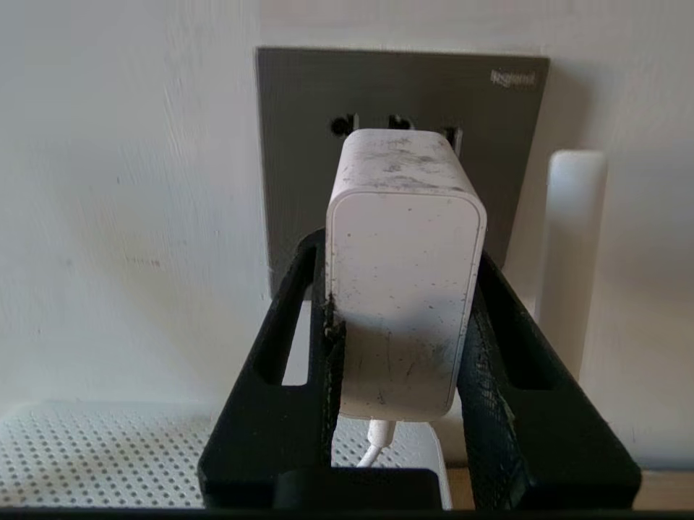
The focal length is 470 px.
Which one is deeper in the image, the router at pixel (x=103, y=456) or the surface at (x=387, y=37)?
The more distant is the router at pixel (x=103, y=456).
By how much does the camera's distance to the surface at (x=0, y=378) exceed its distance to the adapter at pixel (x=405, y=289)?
Roughly 4.5 in farther from the camera.
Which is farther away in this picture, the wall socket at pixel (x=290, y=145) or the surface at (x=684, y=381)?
The farther one is the surface at (x=684, y=381).
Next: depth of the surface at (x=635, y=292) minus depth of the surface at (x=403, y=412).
The surface at (x=635, y=292) is 3.6 in farther back.
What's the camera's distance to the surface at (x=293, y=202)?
About 6.6 in from the camera.
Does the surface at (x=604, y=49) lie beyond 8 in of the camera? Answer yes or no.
no
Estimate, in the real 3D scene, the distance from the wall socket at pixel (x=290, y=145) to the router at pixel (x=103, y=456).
The distance is about 5.9 in.
